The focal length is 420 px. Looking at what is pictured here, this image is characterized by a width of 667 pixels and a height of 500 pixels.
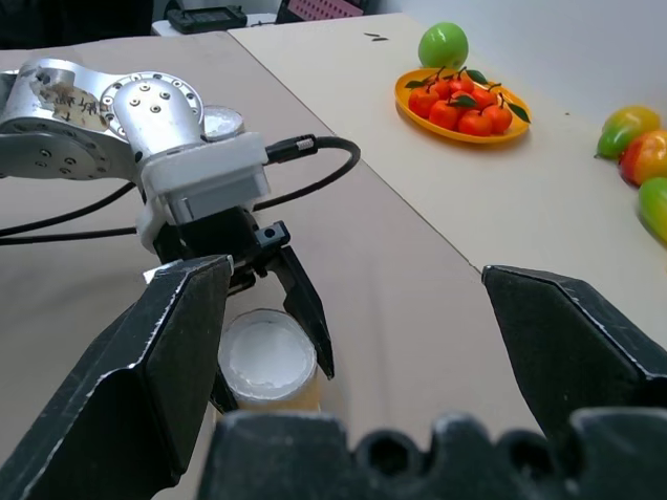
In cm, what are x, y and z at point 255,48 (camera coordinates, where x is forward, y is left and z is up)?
(67.4, 12.7, 32.9)

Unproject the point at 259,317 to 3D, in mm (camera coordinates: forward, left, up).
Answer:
(217, 39, -35)

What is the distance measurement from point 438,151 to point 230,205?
0.389 metres

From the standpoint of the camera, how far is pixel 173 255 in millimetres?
227

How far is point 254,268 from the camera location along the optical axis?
25.7cm

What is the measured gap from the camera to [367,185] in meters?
0.458

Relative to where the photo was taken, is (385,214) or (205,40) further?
(205,40)

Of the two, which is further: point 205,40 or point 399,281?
point 205,40

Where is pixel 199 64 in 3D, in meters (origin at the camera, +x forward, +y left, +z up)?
(0.606, 0.197, 0.273)

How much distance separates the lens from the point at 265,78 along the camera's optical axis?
0.606m

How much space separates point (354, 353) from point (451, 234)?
17.6 centimetres

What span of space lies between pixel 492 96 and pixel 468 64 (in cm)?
20.3

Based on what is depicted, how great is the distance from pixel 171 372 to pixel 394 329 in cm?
28.4

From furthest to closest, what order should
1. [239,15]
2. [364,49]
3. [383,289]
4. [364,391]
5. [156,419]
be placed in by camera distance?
1. [239,15]
2. [364,49]
3. [383,289]
4. [364,391]
5. [156,419]

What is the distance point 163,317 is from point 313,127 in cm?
48.7

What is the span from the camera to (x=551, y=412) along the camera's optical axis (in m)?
0.077

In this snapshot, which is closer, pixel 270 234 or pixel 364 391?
pixel 270 234

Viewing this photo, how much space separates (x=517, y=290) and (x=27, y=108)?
0.262 meters

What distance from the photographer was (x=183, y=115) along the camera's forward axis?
0.230m

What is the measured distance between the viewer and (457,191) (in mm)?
472

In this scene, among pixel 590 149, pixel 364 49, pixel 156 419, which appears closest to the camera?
pixel 156 419

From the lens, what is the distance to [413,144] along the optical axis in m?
0.527

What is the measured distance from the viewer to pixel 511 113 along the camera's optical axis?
1.808 feet
